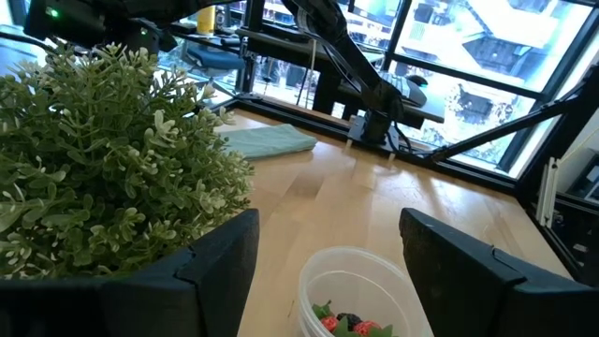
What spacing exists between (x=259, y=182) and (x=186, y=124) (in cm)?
28.5

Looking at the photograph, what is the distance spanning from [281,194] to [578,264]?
513mm

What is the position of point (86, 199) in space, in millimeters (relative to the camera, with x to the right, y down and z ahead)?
(-113, 15, 157)

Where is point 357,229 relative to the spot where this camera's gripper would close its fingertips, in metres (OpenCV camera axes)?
(0.073, 0.068, 0.346)

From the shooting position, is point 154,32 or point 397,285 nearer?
point 397,285

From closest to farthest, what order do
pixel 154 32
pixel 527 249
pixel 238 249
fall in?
pixel 238 249 → pixel 154 32 → pixel 527 249

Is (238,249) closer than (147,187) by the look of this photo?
Yes

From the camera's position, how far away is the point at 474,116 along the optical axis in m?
3.15

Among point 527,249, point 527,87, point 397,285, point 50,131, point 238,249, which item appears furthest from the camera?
point 527,87

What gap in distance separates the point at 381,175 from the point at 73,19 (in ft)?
1.79

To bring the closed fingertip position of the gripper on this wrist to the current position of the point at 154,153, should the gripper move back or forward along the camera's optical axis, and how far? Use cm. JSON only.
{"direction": "forward", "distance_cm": 6.7}

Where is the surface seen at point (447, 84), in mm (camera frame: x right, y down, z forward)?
(1491, -896, 3087)

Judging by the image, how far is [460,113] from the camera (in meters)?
3.16

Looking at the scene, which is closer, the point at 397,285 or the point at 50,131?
the point at 50,131

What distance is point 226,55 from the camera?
9.357ft

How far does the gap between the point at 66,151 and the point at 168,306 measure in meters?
0.16

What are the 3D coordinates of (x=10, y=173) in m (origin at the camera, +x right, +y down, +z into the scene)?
(-0.144, 0.001, 0.148)

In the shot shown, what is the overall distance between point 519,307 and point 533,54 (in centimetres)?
376.8

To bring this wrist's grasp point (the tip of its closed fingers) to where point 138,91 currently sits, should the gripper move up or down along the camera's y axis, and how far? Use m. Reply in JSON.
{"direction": "up", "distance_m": 0.070}

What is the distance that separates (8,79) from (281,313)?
0.28m

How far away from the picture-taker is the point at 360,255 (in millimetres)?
283

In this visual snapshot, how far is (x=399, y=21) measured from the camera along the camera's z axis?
116.56 inches

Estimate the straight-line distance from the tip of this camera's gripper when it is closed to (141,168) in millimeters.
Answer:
120

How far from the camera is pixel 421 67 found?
308.3cm

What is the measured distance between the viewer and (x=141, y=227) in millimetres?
177

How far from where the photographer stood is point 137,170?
0.17 m

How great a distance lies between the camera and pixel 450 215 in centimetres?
55.6
